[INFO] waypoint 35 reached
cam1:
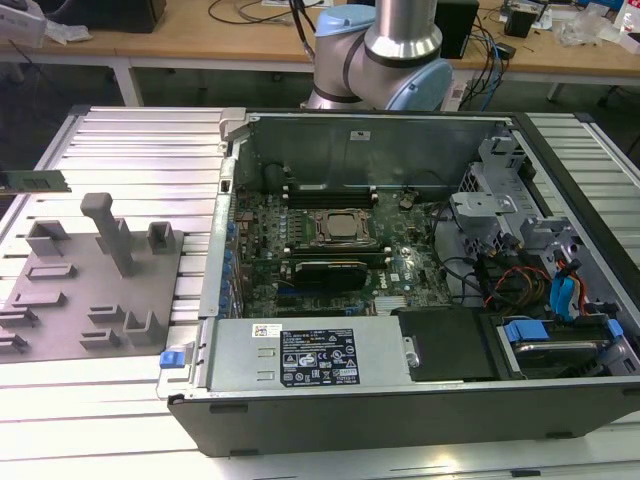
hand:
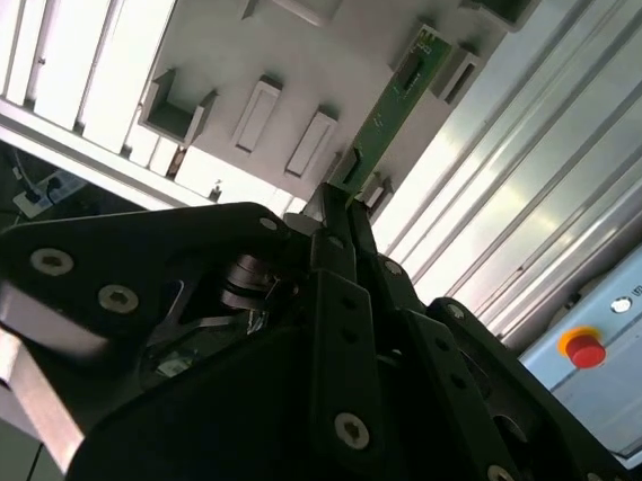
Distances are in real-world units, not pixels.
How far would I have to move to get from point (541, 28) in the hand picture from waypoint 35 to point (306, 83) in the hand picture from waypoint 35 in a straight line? Roughly 16.8 centimeters in a straight line.
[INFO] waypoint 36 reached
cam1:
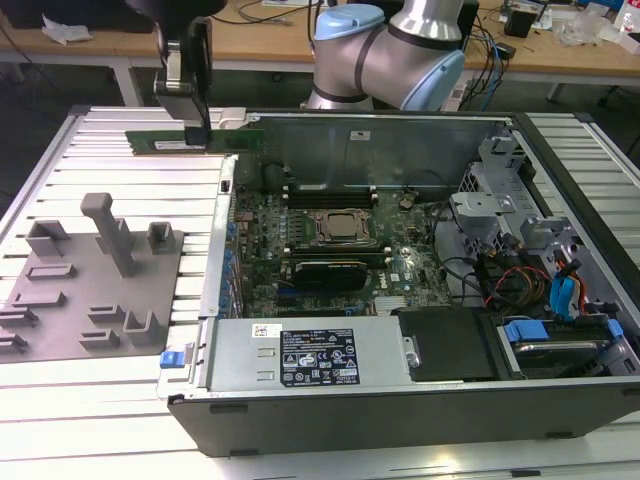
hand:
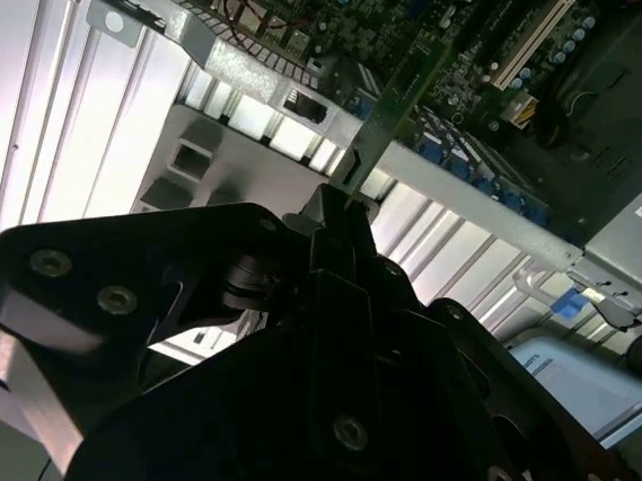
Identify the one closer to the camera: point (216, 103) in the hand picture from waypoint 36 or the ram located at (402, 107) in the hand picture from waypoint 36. Closer: the ram located at (402, 107) in the hand picture from waypoint 36
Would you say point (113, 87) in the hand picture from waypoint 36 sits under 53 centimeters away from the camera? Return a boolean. true
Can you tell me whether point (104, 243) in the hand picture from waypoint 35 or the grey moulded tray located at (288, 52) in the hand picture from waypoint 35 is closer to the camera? Point (104, 243) in the hand picture from waypoint 35 is nearer the lens.
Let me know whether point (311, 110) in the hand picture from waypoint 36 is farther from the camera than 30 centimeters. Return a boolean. false
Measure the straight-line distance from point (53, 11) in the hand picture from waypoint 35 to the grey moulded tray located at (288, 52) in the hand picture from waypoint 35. The distance is about 16.8 centimeters.
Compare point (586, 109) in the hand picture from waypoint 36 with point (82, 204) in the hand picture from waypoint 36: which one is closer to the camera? Point (586, 109) in the hand picture from waypoint 36, by the look of it.
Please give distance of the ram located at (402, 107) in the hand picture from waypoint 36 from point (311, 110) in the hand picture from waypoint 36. Roughly 6.7 centimeters in a straight line.
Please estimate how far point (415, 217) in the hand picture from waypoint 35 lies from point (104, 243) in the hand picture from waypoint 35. Best guess: 33.6 centimeters.
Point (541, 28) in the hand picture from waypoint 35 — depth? Roughly 31.3 centimeters from the viewpoint.
